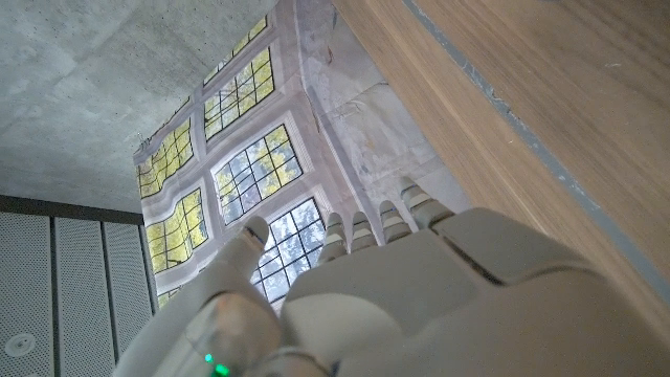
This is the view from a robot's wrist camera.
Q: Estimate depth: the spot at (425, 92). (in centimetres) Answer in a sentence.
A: The depth of the spot at (425, 92) is 42.3 centimetres.
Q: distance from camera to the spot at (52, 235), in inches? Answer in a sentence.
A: From where the picture was taken, the spot at (52, 235) is about 43.5 inches away.
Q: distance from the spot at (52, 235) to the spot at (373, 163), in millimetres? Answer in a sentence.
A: The estimated distance from the spot at (373, 163) to the spot at (52, 235) is 1537 millimetres.
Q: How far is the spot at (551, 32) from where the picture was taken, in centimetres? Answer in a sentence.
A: From where the picture was taken, the spot at (551, 32) is about 17.4 centimetres away.
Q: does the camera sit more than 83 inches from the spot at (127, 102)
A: No.
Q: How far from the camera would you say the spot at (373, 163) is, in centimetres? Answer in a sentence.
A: Along the camera's viewing axis, the spot at (373, 163) is 56.0 centimetres out.
